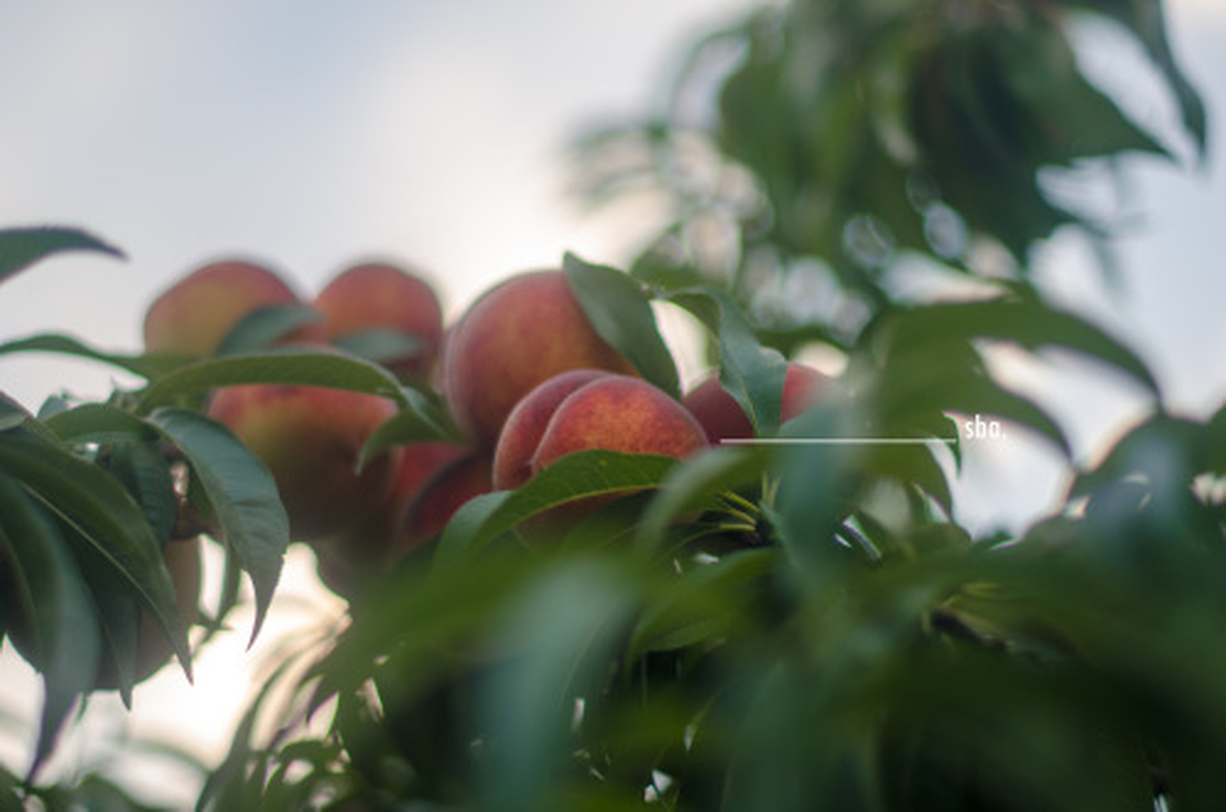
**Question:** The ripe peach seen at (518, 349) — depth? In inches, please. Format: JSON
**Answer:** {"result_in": 26.2}

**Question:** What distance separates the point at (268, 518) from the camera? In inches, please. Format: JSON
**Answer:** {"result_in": 22.6}

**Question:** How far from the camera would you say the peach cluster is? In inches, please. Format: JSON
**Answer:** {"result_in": 26.4}

